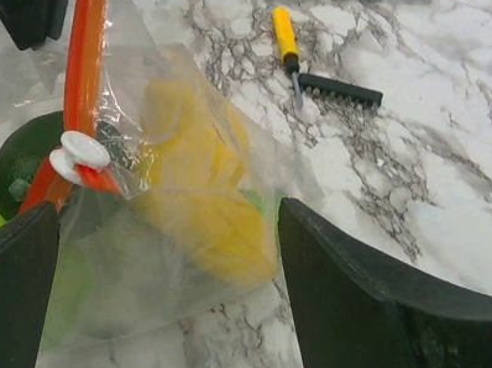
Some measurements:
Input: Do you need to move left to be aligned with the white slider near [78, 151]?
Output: yes
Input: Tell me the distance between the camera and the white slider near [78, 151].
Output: about 14.0 centimetres
